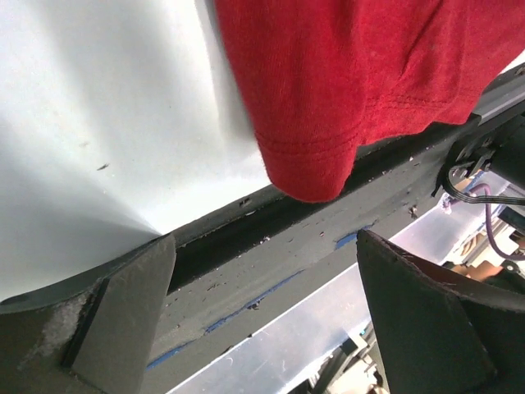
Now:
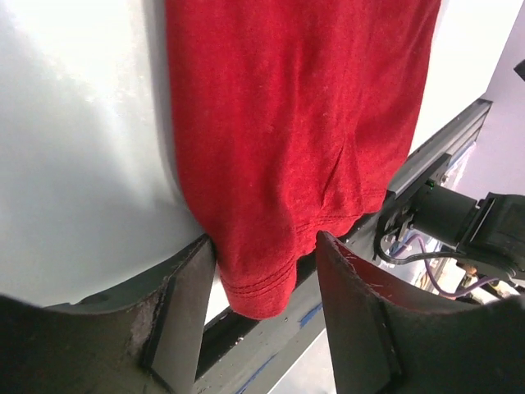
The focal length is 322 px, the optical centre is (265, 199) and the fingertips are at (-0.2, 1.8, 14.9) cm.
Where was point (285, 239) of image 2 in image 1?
[355, 93]
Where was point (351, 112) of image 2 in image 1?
out of view
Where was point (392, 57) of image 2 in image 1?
out of view
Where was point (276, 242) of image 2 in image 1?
[344, 92]
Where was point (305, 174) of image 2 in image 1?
[392, 9]
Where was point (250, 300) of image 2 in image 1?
[296, 167]
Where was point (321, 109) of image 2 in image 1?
out of view
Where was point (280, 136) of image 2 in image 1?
out of view
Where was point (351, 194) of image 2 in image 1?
[447, 64]
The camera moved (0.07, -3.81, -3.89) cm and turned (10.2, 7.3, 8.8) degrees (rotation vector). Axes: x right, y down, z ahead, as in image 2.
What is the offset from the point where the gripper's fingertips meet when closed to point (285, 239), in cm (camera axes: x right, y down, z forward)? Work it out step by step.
Same point in image 1: (355, 93)
Lens distortion: small
With the camera's turn undone = (355, 93) rotated by (-10.2, -7.3, -8.8) degrees = (298, 147)
Shift in y = 147 - 239 = -92 px
Pixels from centre = 147 - 199 = -52 px
Depth = (focal length * move down - pixels from centre * move ahead) / shift = (322 * (-3.81) - (-52) * (-3.89)) / (-92) = (-1226.82 - 202.28) / (-92) = -1429.1 / (-92) = 15.5 cm
Right of the camera = (x - centre x) * depth / focal length = (285 - 265) * 15.5 / 322 = 1.0 cm
Down from the camera = (y - centre y) * depth / focal length = (239 - 199) * 15.5 / 322 = 1.9 cm
From the fingertips = (right, down, depth) - fingertips = (1.0, 1.9, 15.5) - (-0.2, 1.8, 14.9) = (1.2, 0.1, 0.6) cm
Between the fingers? yes
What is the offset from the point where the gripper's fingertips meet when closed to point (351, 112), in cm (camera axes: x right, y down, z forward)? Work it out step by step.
Same point in image 1: out of view, so can't triangulate
Depth by eye: about 17.9 cm
Right of the camera = (x - centre x) * depth / focal length = (351 - 265) * 17.9 / 322 = 4.8 cm
Down from the camera = (y - centre y) * depth / focal length = (112 - 199) * 17.9 / 322 = -4.8 cm
From the fingertips = (right, down, depth) - fingertips = (4.8, -4.8, 17.9) - (-0.2, 1.8, 14.9) = (5.0, -6.6, 3.0) cm
Between the fingers? no
